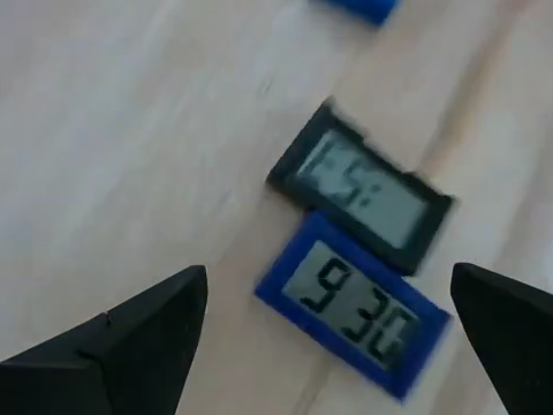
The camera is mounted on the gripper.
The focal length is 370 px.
Looking through the camera, the surface at (211, 166) is about 14.6 centimeters away.
The depth of the surface at (542, 195) exceeds that of the surface at (145, 240) by 3.6 centimeters.
From where the picture was taken, the surface at (378, 185) is about 14.4 centimeters away.
From the lens, the surface at (270, 324) is about 14.0 centimeters away.
